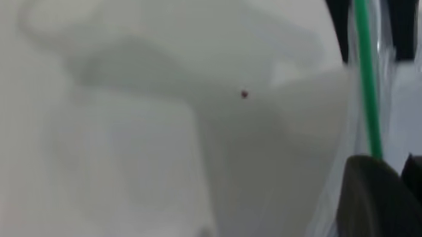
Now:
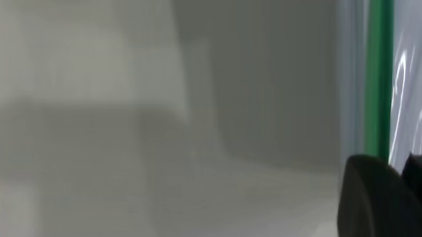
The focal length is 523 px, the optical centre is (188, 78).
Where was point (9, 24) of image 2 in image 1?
out of view
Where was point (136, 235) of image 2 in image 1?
out of view
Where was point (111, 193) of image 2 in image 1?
out of view
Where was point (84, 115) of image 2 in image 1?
out of view
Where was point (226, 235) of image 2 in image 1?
out of view
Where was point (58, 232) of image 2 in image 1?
out of view
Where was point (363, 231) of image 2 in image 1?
on the gripper
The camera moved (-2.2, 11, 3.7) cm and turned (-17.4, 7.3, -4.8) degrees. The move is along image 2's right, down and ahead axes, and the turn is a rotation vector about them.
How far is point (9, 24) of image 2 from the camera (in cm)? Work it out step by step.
Same point in image 1: out of view, so can't triangulate
Depth by eye: about 23.6 cm
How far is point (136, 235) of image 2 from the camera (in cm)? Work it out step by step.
Same point in image 1: out of view, so can't triangulate
Depth by eye: about 24.8 cm
